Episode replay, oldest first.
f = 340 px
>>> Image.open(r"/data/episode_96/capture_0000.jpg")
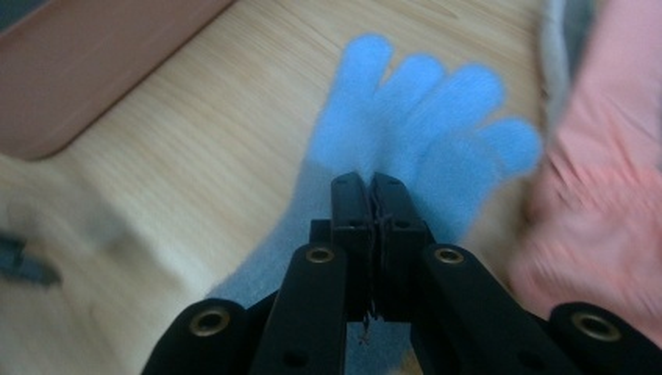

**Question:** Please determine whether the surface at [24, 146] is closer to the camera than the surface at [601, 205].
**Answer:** no

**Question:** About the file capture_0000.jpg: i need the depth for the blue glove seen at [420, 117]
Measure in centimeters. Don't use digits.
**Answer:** nineteen centimetres

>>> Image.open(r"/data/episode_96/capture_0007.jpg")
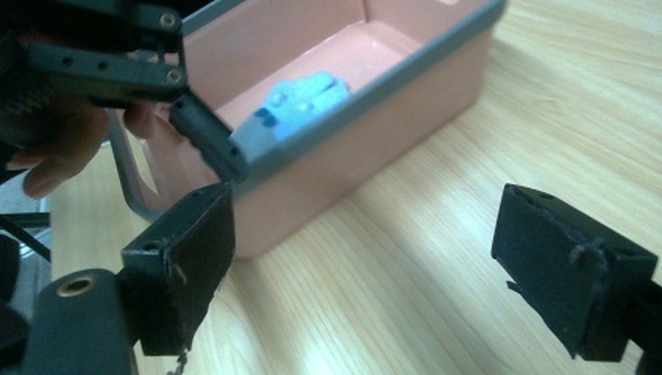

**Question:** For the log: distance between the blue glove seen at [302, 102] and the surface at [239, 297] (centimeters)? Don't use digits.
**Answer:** sixteen centimetres

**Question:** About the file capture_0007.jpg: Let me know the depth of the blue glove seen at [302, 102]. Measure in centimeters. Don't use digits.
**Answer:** twenty-nine centimetres

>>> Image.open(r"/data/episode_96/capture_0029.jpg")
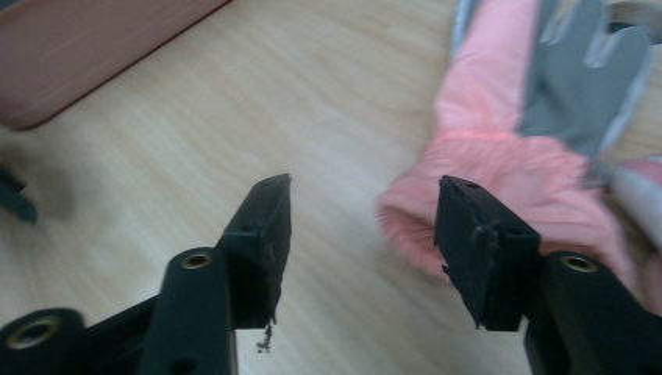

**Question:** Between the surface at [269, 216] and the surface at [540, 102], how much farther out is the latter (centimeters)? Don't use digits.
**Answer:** nine centimetres

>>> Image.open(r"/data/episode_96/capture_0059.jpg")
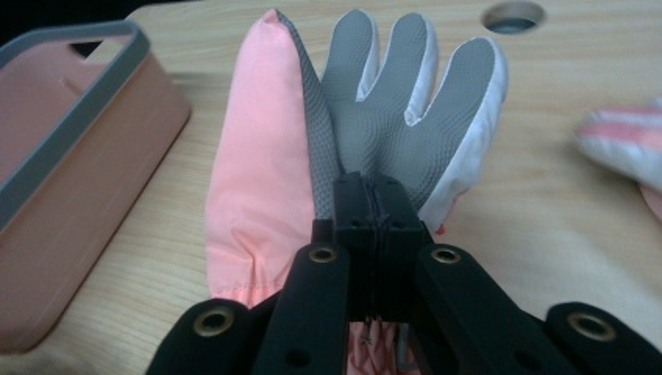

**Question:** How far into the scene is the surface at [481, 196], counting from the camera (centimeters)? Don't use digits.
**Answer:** twenty-one centimetres

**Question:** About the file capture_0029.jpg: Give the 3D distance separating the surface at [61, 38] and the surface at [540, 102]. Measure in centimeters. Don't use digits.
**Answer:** thirty centimetres

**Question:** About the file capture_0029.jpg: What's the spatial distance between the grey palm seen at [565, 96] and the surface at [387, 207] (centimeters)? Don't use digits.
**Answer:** eleven centimetres

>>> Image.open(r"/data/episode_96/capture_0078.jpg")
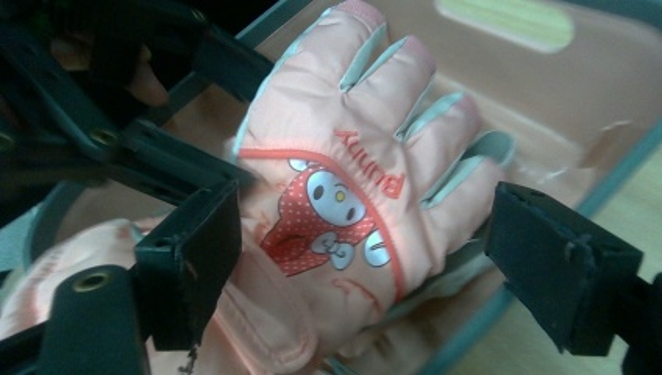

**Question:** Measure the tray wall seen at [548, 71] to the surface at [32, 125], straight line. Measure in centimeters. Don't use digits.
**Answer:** twenty-two centimetres

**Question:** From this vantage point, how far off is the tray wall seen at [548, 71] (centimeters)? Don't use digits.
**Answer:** eighteen centimetres

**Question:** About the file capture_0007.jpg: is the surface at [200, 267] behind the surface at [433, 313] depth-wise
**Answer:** no

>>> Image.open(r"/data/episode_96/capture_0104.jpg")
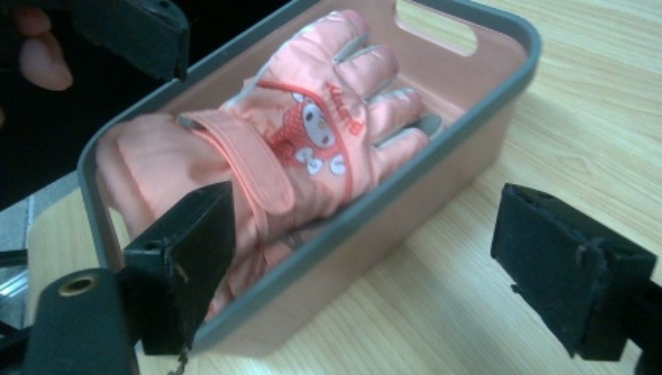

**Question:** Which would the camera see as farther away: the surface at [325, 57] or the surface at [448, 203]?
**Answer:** the surface at [448, 203]

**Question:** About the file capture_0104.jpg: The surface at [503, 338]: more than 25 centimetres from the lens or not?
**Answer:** no

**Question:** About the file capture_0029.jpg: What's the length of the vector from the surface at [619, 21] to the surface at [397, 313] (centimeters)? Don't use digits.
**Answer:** twenty-eight centimetres

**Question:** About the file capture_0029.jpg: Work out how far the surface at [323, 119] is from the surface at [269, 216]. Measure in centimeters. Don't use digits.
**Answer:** sixteen centimetres

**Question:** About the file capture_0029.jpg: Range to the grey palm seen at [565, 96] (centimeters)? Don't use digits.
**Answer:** seventeen centimetres

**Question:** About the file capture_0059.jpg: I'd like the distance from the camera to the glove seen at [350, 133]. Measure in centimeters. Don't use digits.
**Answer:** fifteen centimetres

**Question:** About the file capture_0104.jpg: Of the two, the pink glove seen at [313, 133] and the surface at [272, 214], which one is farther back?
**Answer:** the pink glove seen at [313, 133]

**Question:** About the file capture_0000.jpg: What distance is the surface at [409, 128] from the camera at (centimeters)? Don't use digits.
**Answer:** nineteen centimetres

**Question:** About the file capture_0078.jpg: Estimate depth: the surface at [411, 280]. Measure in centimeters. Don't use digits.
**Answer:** thirteen centimetres

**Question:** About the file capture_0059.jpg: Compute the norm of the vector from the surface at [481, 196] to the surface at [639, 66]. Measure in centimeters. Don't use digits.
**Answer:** fifteen centimetres

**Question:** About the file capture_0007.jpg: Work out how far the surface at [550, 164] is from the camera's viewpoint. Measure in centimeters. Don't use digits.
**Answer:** twenty-three centimetres

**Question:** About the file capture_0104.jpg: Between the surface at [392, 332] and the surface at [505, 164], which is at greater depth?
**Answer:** the surface at [505, 164]

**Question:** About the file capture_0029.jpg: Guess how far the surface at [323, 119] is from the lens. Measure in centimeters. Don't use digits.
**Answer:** twenty-three centimetres

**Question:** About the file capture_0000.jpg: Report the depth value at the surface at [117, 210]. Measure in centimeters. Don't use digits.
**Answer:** twenty centimetres

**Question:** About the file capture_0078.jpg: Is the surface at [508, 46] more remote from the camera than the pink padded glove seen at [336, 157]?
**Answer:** yes

